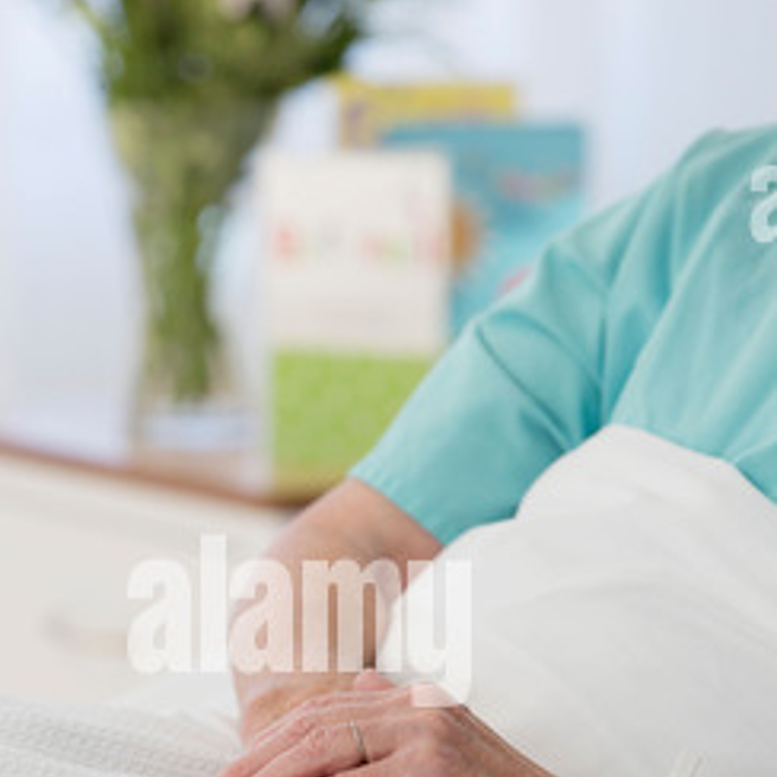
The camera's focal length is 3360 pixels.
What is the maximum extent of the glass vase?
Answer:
0.25 metres
